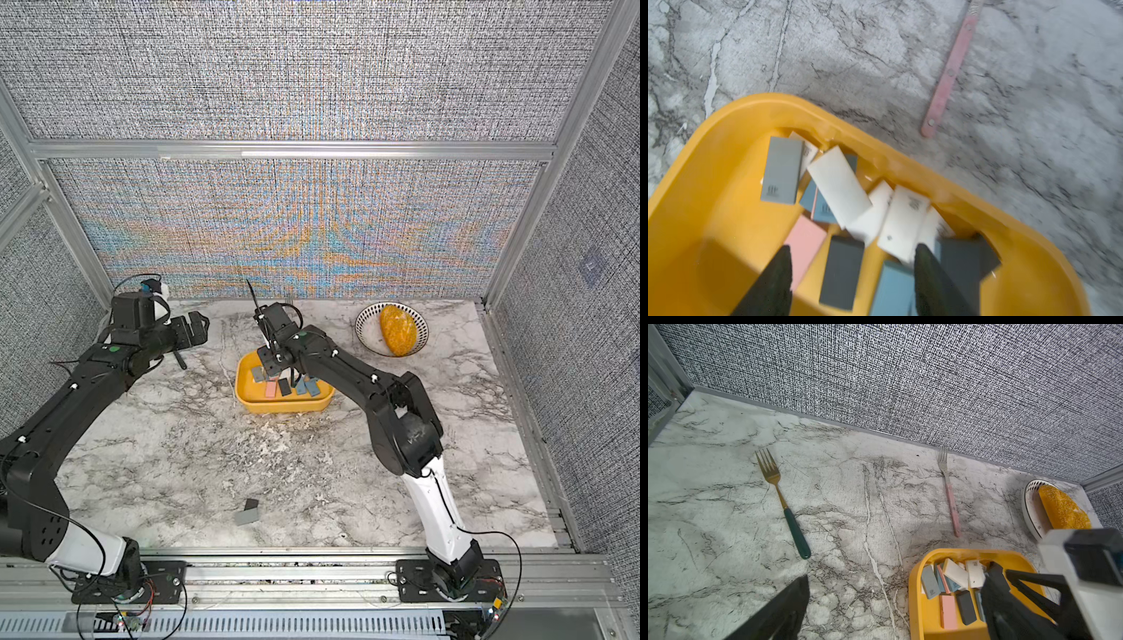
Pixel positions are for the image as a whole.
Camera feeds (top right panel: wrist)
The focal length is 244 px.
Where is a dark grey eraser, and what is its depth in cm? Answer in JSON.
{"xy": [841, 273], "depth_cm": 17.2}
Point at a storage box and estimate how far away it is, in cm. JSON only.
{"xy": [658, 269], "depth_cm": 15.0}
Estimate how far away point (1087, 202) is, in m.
0.21
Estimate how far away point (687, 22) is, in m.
0.22
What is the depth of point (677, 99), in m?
0.21
